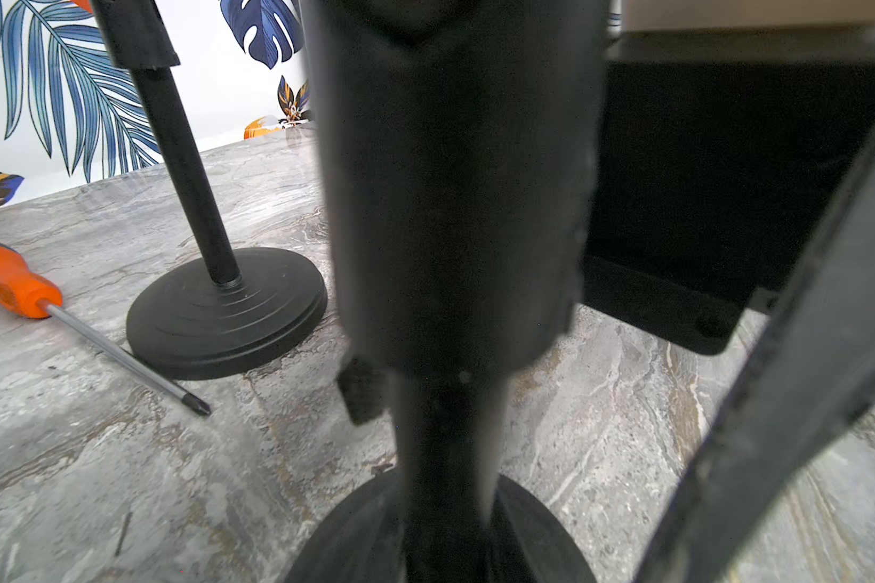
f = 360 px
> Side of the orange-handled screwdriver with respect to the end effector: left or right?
left
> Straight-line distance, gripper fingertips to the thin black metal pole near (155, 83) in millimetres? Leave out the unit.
202
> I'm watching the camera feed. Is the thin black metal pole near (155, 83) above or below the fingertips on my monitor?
above
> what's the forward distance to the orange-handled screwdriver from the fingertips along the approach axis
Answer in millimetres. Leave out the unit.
132
